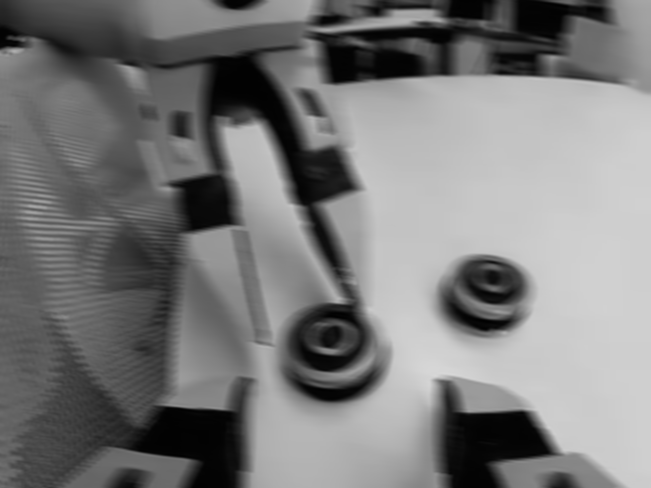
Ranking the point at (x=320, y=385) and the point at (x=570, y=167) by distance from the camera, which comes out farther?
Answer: the point at (x=570, y=167)
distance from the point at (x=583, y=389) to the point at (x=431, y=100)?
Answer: 445mm
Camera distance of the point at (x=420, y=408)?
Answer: 127mm
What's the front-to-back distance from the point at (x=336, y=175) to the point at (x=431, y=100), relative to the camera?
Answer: 317mm
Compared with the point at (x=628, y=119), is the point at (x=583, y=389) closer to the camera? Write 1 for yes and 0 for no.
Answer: 1
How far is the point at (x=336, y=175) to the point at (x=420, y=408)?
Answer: 103mm
